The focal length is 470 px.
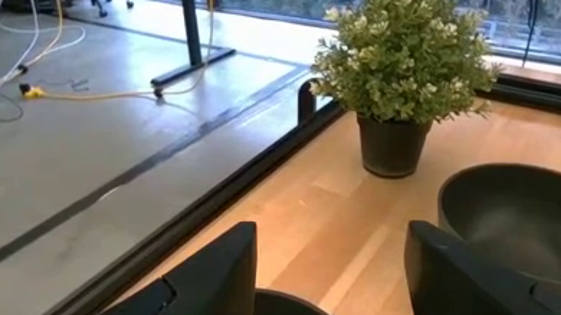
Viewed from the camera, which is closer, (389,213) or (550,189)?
(550,189)

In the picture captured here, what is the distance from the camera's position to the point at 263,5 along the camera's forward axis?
3.730 meters

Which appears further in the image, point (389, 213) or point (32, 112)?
point (32, 112)

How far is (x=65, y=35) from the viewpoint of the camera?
3906mm

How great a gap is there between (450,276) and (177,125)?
2.526m

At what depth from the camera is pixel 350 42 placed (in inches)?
18.41

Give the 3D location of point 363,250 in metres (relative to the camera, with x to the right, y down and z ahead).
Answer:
(0.081, 0.091, 0.451)

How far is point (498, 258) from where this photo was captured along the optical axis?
425 millimetres

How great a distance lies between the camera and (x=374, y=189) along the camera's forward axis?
53.7 centimetres

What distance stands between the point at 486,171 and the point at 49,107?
2842mm

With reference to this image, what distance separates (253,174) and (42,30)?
13.518 feet

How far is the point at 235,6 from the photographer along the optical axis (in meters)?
3.849

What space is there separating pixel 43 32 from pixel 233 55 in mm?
1759

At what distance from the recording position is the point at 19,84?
3062 millimetres

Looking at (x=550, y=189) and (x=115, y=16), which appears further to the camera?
(x=115, y=16)

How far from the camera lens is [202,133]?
2.459m

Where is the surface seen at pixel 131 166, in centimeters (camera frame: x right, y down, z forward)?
(-69.8, 4.1, 220.4)
